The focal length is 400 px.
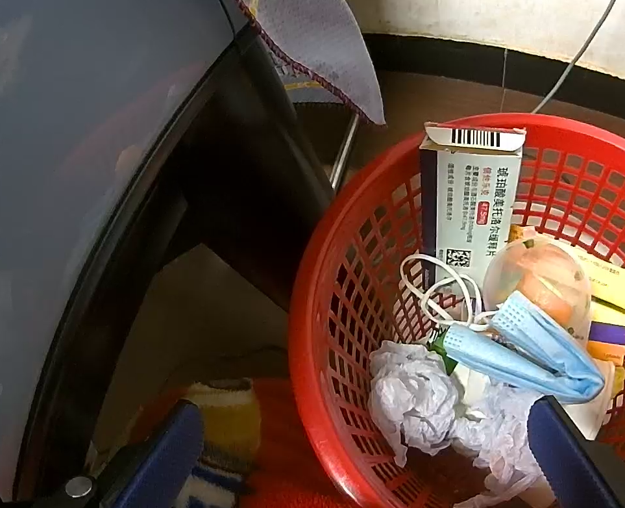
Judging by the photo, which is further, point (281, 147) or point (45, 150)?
point (281, 147)

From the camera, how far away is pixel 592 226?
7.93 inches

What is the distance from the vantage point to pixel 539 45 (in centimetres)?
71.6

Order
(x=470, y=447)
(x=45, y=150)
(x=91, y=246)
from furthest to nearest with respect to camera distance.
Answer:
1. (x=470, y=447)
2. (x=91, y=246)
3. (x=45, y=150)

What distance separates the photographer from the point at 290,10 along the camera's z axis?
4.91 inches

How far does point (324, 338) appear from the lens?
0.153 metres

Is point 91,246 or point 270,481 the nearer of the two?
point 91,246

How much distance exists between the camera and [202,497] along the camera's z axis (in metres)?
0.182

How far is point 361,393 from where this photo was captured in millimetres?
178

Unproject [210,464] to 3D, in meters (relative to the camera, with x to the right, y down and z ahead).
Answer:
(-0.063, 0.119, 0.206)

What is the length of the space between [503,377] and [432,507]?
6.8cm

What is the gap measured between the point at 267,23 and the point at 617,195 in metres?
0.191

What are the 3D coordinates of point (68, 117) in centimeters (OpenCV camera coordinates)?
(-5.8, -3.3, 7.8)

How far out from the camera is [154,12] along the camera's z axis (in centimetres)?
8.7

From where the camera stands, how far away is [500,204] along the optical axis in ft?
0.575

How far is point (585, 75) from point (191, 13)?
0.982 metres

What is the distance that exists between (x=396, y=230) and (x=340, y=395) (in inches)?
3.75

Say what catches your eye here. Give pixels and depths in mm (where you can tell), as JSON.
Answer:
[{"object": "medicine box", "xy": [470, 199], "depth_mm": 178}, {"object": "red mesh basket", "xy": [622, 147]}, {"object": "blue face mask", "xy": [535, 342], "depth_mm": 154}]
